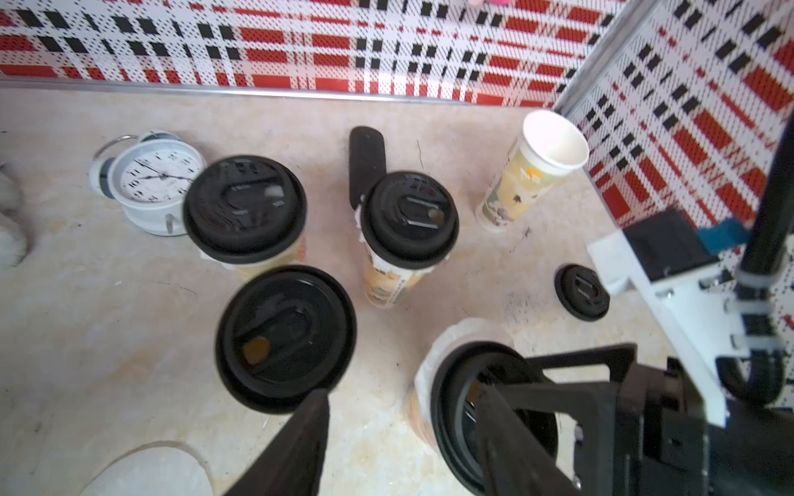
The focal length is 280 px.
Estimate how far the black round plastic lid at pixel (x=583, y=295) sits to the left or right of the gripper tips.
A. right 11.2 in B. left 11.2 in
A.
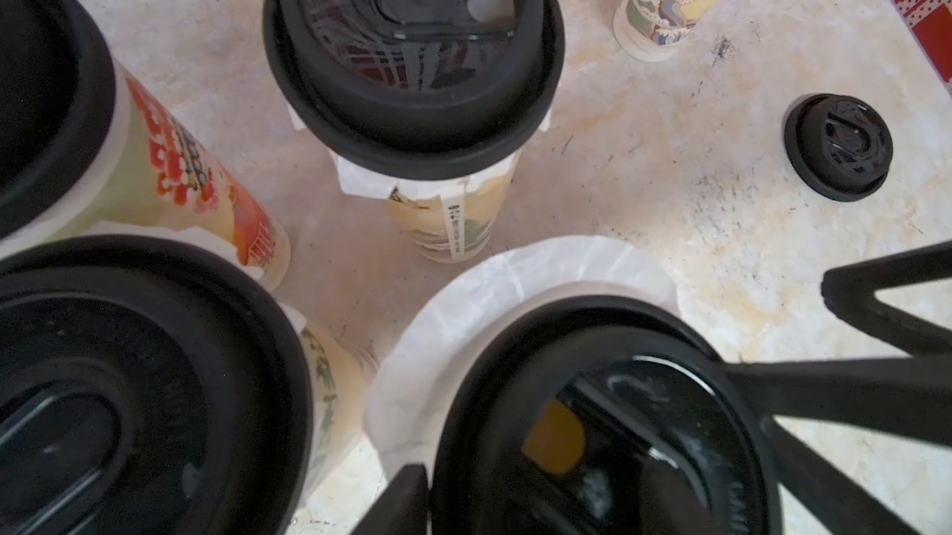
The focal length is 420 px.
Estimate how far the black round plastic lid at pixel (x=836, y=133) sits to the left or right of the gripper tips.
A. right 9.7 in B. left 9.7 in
A.
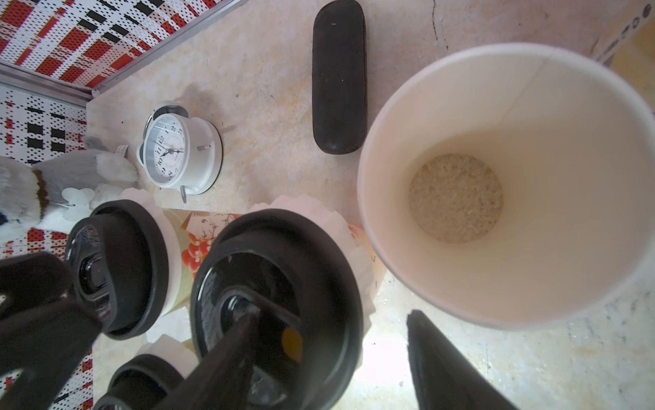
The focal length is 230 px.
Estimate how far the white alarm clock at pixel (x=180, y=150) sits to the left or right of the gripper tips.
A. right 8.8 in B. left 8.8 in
B.
